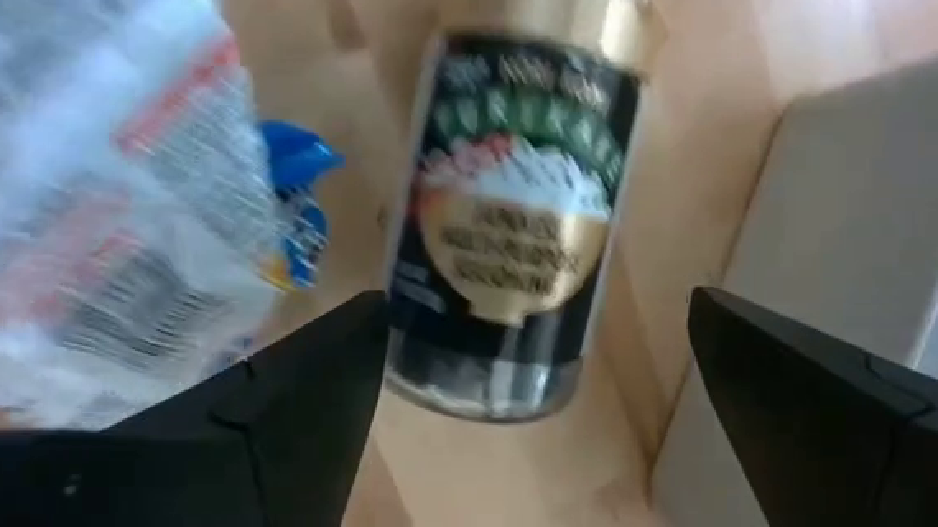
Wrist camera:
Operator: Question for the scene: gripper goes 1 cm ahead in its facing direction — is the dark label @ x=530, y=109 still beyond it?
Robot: Yes
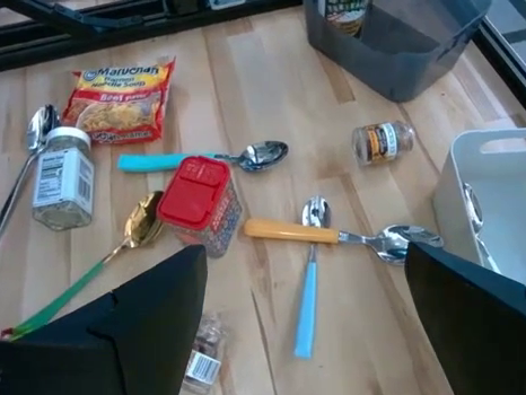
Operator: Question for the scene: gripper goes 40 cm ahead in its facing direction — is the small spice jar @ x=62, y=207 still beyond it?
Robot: No
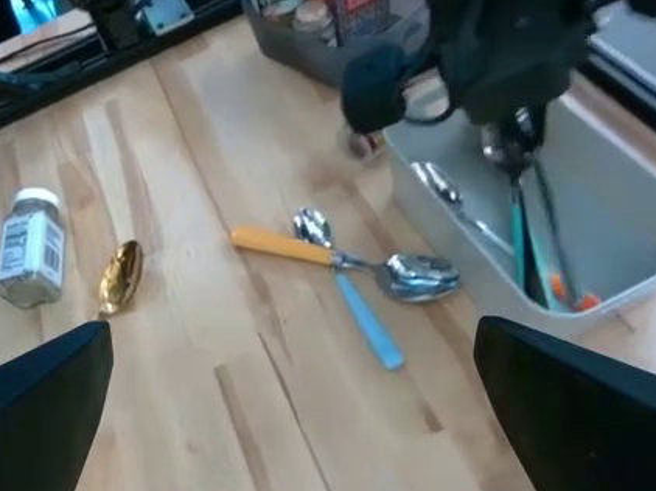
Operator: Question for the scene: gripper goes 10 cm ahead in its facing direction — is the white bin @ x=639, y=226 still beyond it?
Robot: Yes
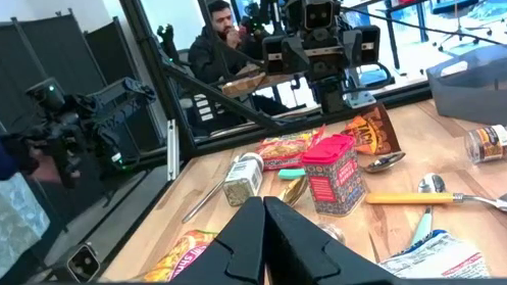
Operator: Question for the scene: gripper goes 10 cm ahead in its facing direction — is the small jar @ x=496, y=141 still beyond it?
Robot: Yes
